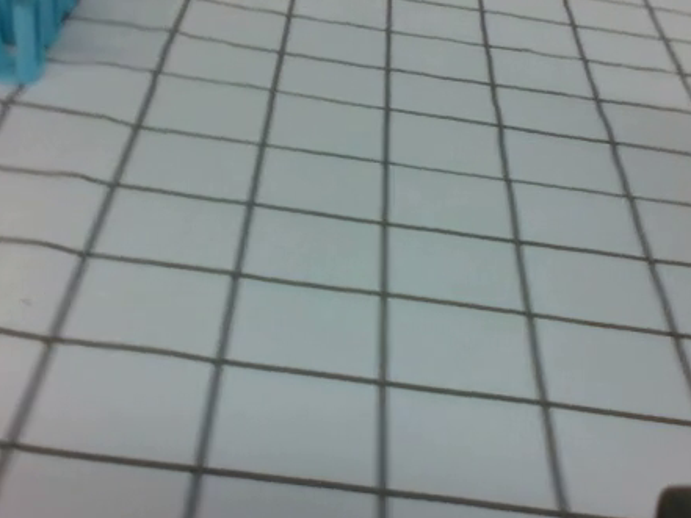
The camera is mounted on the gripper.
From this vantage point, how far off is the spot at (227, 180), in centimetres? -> ~33.4 centimetres
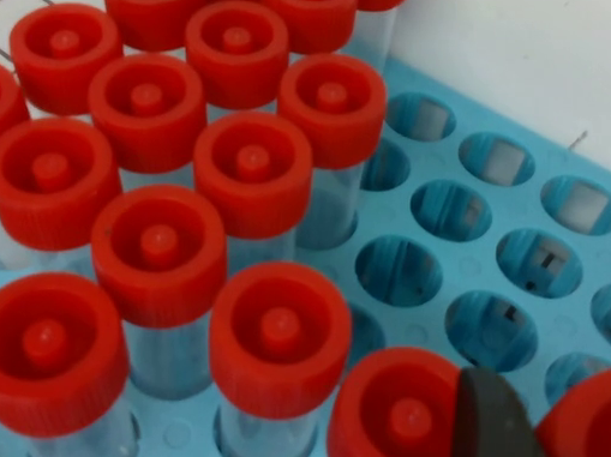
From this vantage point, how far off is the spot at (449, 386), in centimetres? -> ~14.4 centimetres
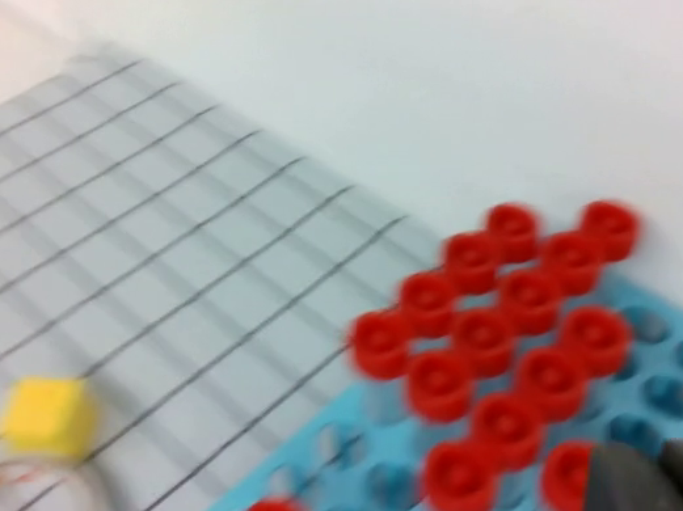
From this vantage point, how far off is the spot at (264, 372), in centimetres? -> ~46.7 centimetres
